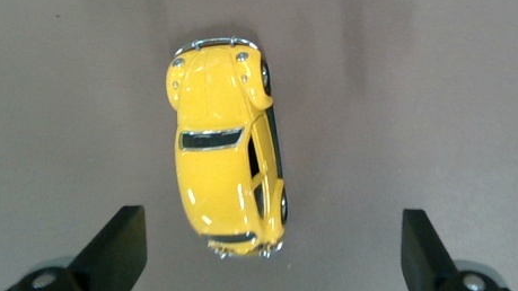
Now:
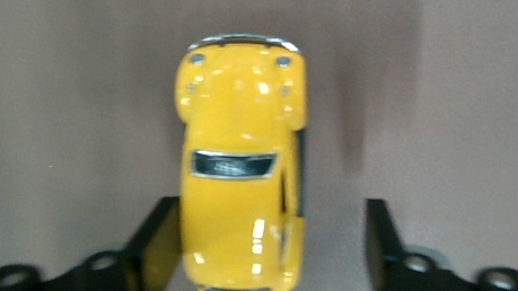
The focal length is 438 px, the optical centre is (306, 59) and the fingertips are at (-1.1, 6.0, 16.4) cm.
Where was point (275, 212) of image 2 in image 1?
[247, 173]
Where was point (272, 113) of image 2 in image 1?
[236, 97]
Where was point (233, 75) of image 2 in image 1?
[204, 71]
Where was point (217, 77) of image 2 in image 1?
[193, 74]
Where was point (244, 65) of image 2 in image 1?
[212, 63]
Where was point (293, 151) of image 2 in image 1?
[261, 124]
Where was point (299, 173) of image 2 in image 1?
[272, 144]
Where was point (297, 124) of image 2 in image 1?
[259, 104]
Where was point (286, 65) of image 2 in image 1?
[243, 59]
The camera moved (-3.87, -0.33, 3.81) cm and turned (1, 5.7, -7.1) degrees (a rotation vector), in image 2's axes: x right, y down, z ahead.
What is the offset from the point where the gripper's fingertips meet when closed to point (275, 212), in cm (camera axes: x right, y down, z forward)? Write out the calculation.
In image 1: (247, 173)
Lens distortion: small
Corrected for the turn = (247, 173) rotated by (-1, -5.7, 7.1) degrees = (187, 172)
Parallax in x = 187 - 275 = -88 px
Pixels from centre = 187 - 306 = -119 px
Depth = (focal length * move right - pixels from centre * move ahead) / parallax = (438 * (-3.87) - (-119) * 3.81) / (-88) = (-1695.06 - (-453.39)) / (-88) = -1241.67 / (-88) = 14.1 cm
Right of the camera = (x - centre x) * depth / focal length = (275 - 306) * 14.1 / 438 = -1.0 cm
Down from the camera = (y - centre y) * depth / focal length = (212 - 59) * 14.1 / 438 = 4.9 cm
Offset = (right, down, depth) - fingertips = (-1.0, 4.9, 14.1) - (-1.1, 6.0, 16.4) = (0.1, -1.1, -2.3) cm
Between the fingers? maybe
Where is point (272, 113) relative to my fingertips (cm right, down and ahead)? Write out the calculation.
In image 1: (236, 97)
Lens distortion: small
Corrected for the turn = (236, 97) rotated by (-1, -5.7, 7.1) degrees = (186, 94)
Parallax in x = 186 - 272 = -86 px
Pixels from centre = 186 - 306 = -120 px
Depth = (focal length * move right - pixels from centre * move ahead) / parallax = (438 * (-3.87) - (-120) * 3.81) / (-86) = (-1695.06 - (-457.2)) / (-86) = -1237.86 / (-86) = 14.4 cm
Right of the camera = (x - centre x) * depth / focal length = (272 - 306) * 14.4 / 438 = -1.1 cm
Down from the camera = (y - centre y) * depth / focal length = (113 - 59) * 14.4 / 438 = 1.8 cm
Offset = (right, down, depth) - fingertips = (-1.1, 1.8, 14.4) - (-1.1, 6.0, 16.4) = (0.0, -4.2, -2.0) cm
Between the fingers? no
